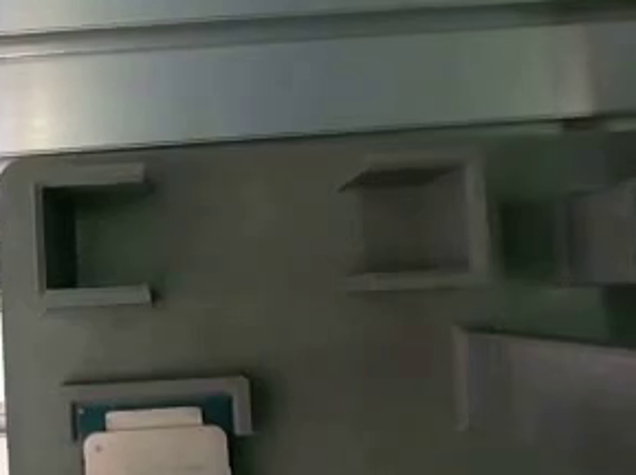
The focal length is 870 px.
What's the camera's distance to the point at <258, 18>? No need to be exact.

285 millimetres

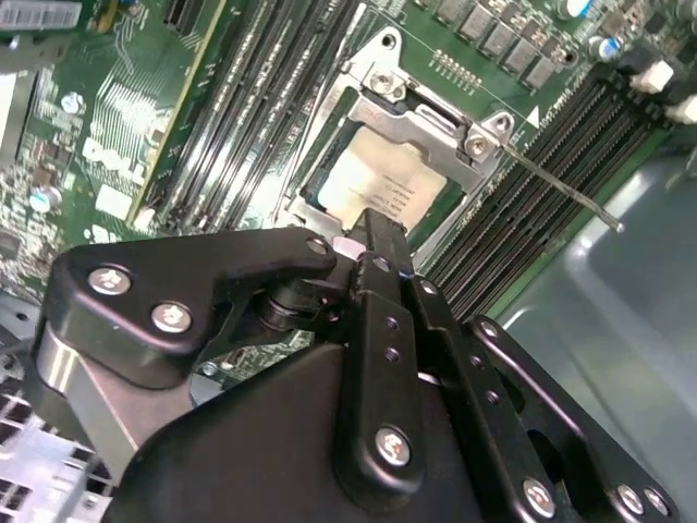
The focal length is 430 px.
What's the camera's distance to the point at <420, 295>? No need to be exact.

120 millimetres

